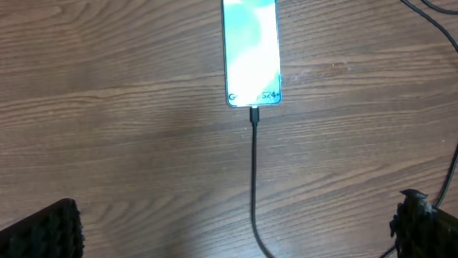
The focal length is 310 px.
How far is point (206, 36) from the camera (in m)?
0.43
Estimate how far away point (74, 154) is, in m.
0.43
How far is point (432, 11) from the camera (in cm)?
44.0
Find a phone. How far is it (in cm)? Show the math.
Position in the image: (250, 15)
Endpoints: (225, 50), (279, 47)
Span in the image = √((279 − 225)² + (50 − 47)²) = 54 px
Physical span ≈ 7.4 cm
Depth = focal length × physical span ÷ span in the image = 310 × 7.4 ÷ 54 = 42.5 cm
